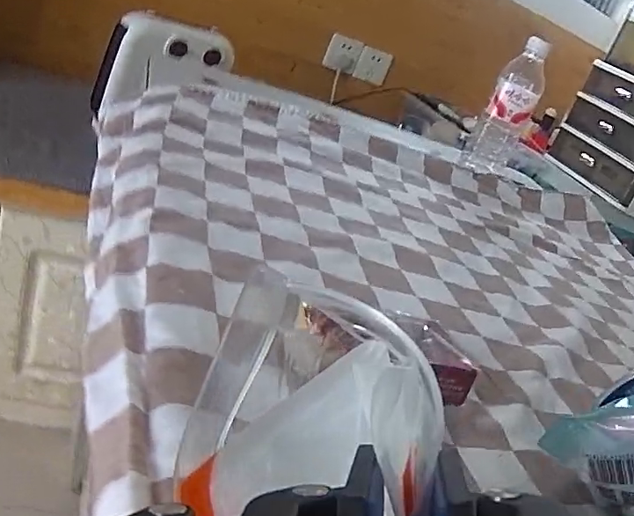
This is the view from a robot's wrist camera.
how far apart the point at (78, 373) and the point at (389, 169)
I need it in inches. roughly 28.9 in
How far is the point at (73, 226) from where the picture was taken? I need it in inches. roughly 39.9 in
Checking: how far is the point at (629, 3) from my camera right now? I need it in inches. roughly 66.3 in
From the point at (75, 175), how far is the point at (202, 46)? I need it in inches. roughly 13.0 in
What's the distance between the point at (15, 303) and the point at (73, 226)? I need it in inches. roughly 7.1 in
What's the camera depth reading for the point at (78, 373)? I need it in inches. roughly 45.1 in
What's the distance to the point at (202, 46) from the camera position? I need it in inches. roughly 44.6 in
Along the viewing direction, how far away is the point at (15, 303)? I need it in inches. roughly 41.3 in
